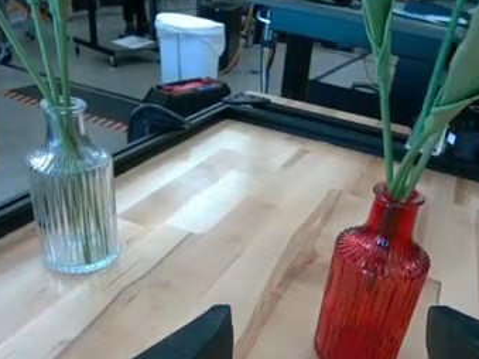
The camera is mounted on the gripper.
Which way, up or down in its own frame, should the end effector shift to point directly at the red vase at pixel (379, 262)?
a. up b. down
b. down

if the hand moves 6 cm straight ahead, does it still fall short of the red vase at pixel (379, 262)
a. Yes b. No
a. Yes

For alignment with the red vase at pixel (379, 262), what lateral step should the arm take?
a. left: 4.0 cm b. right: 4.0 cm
b. right: 4.0 cm

